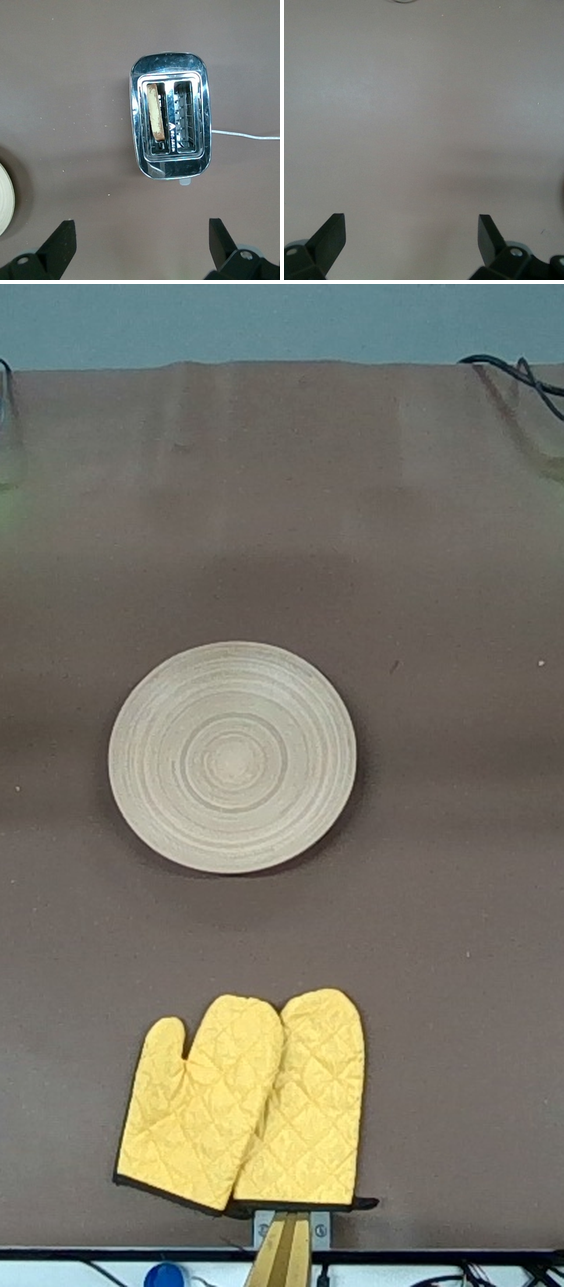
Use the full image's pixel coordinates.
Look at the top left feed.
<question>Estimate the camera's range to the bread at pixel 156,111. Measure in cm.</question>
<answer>41.6 centimetres.</answer>
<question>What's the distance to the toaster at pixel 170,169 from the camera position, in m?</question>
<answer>0.443 metres.</answer>
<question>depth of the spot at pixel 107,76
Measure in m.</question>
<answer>0.605 metres.</answer>
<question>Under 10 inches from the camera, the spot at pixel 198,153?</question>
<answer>No.</answer>
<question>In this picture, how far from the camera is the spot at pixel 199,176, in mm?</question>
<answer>619 millimetres.</answer>
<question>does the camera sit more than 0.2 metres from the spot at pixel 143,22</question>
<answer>Yes.</answer>
